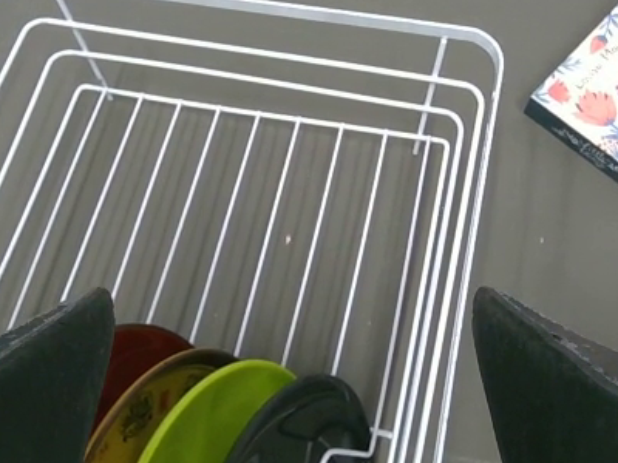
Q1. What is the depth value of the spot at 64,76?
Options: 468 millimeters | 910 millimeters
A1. 468 millimeters

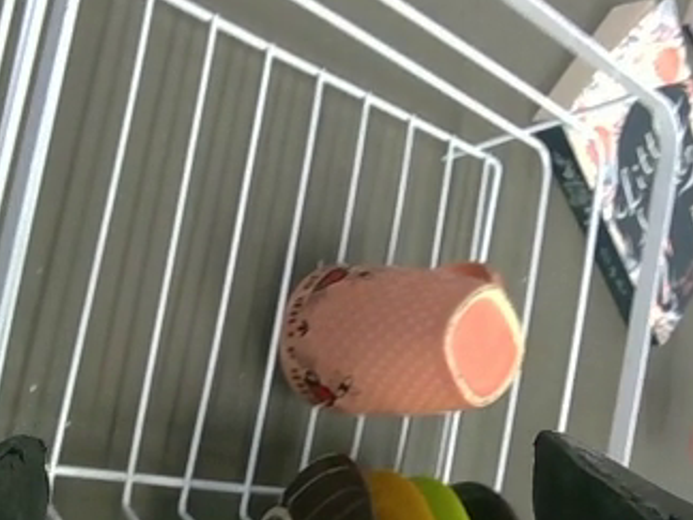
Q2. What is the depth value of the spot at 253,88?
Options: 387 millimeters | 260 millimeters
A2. 387 millimeters

